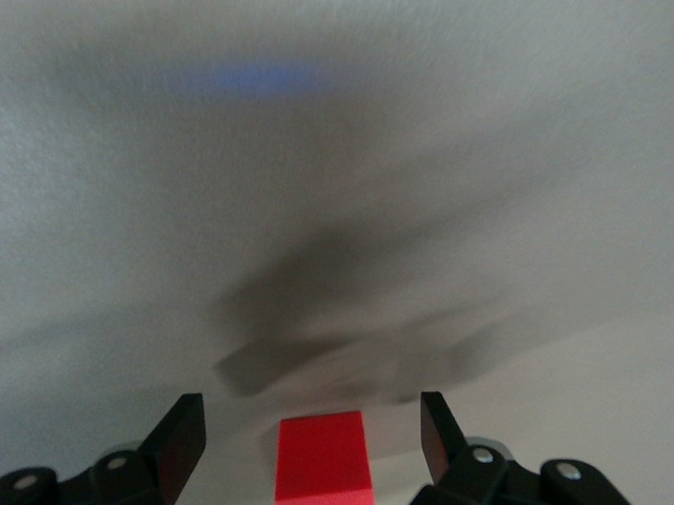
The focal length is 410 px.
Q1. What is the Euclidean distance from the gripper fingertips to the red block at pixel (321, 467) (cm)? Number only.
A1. 2.5

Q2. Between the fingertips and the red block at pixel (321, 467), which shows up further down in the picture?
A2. the red block at pixel (321, 467)

